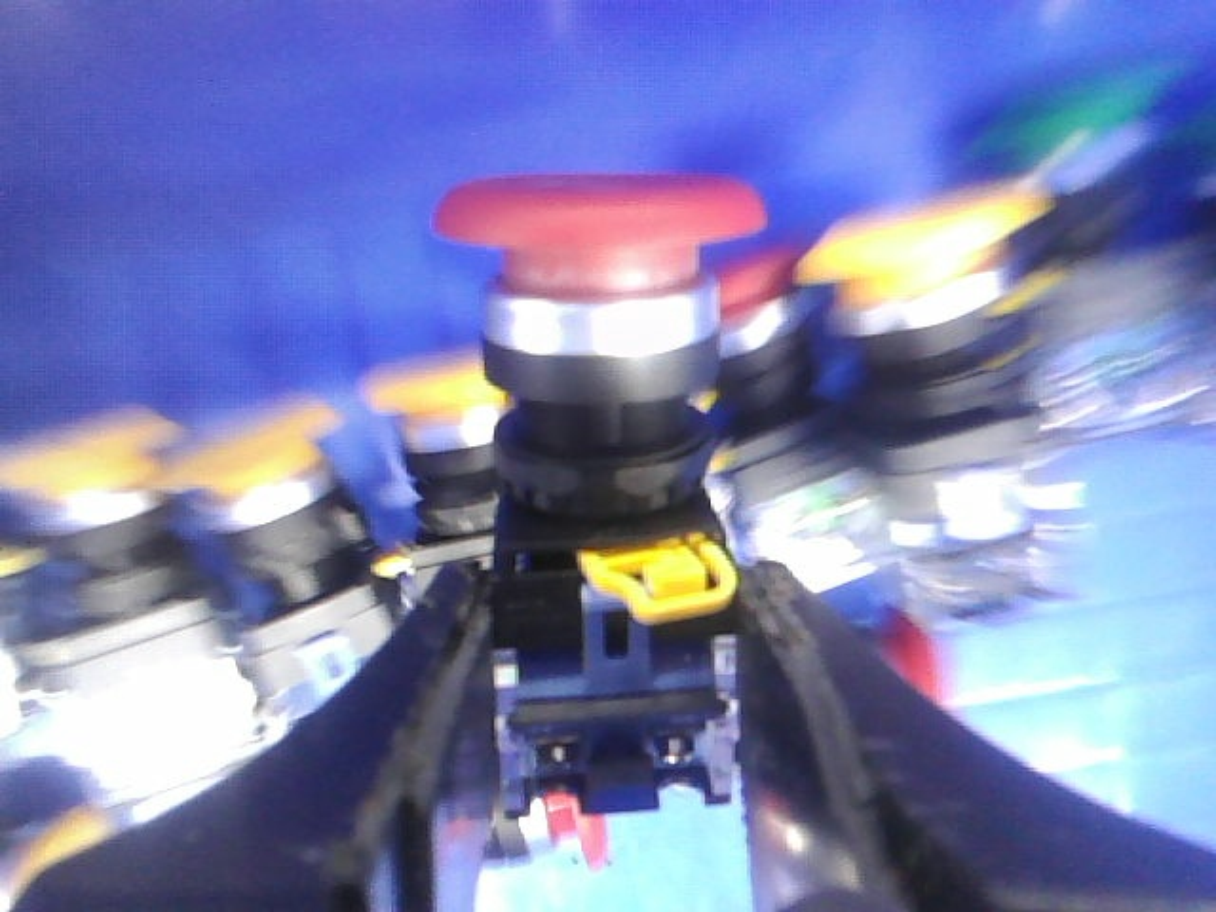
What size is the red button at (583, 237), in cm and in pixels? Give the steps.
Real size: about 3.4 cm
Endpoints: (445, 237), (738, 237)
Apparent size = 738 - 445 = 293 px
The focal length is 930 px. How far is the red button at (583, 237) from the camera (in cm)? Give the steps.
Distance = focal length * real size / apparent size = 930 * 3.4 / 293 = 10.8 cm
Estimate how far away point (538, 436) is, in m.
0.117
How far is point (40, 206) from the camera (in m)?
0.208
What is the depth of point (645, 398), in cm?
11.1
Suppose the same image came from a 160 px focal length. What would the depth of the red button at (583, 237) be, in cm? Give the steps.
Distance = focal length * real size / apparent size = 160 * 3.4 / 293 = 1.9 cm
